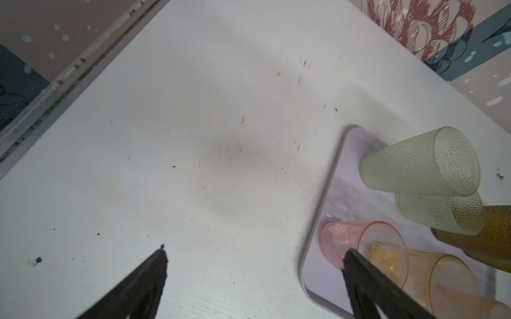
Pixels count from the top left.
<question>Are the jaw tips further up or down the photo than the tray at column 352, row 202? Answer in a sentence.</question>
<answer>In the photo, the jaw tips appear further down.</answer>
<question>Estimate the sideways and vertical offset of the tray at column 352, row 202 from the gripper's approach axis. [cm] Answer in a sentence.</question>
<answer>The gripper should go 16.5 cm to the right and 11.1 cm down.</answer>
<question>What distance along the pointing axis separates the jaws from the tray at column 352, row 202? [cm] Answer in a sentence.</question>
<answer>To be level with the tray at column 352, row 202, the gripper must still advance 17.1 cm.</answer>
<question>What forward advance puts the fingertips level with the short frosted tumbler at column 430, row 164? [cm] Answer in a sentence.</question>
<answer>Along the gripper's pointing direction, the short frosted tumbler at column 430, row 164 lies ahead of the fingertips by 11.9 cm.</answer>
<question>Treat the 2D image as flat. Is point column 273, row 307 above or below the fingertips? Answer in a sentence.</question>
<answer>In the 2D image, point column 273, row 307 is below the fingertips.</answer>
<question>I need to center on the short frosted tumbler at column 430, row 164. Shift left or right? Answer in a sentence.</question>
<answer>For alignment with the short frosted tumbler at column 430, row 164, the direction of travel is right.</answer>
